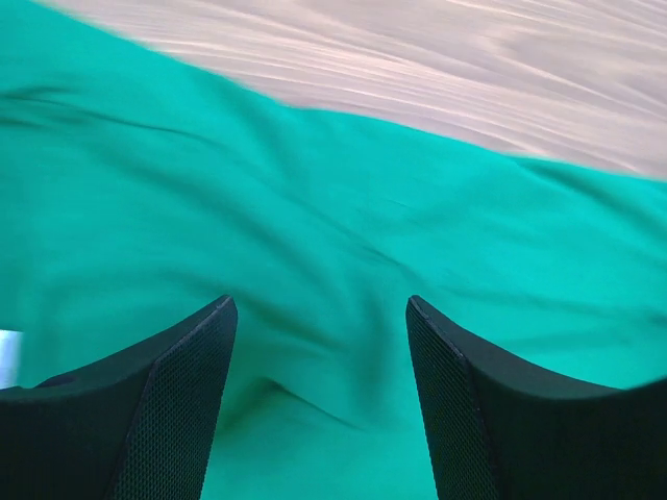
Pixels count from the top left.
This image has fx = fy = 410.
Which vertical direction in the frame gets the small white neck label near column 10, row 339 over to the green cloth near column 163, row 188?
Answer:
up
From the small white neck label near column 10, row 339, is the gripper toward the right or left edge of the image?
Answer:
right
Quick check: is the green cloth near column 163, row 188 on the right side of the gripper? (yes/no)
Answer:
no
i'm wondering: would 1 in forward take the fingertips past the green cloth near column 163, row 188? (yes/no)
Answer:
no
